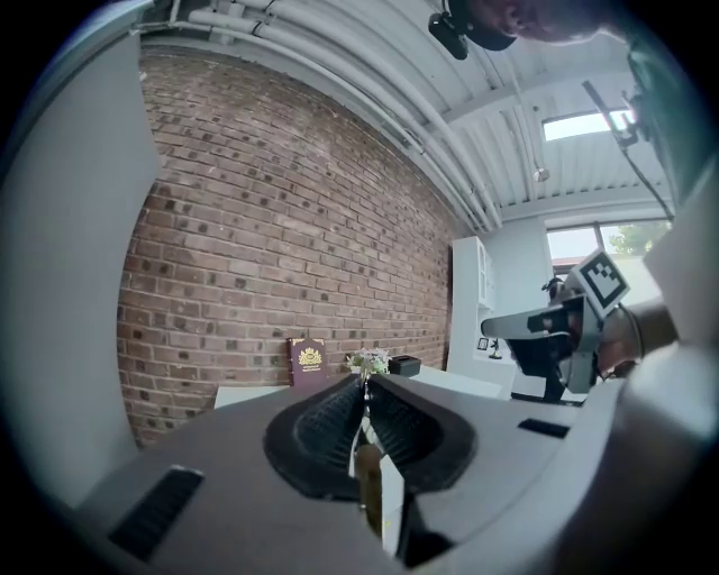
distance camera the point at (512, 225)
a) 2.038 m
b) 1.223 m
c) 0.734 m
a)
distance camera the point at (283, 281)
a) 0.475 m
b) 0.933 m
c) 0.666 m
c)
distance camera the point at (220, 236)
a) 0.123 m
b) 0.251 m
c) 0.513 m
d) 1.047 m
c)
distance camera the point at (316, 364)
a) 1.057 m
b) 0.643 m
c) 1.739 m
b)
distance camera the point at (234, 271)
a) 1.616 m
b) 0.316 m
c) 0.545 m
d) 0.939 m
c)
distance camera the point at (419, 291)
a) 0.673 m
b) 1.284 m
b)
